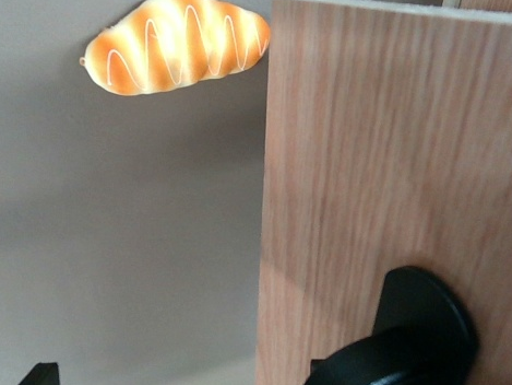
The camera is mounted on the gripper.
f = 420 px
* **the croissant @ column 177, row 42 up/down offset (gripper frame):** up 0.142 m
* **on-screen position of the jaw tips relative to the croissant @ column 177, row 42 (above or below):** below
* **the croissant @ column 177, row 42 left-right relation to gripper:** left
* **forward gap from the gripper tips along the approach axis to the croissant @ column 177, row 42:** 0.138 m
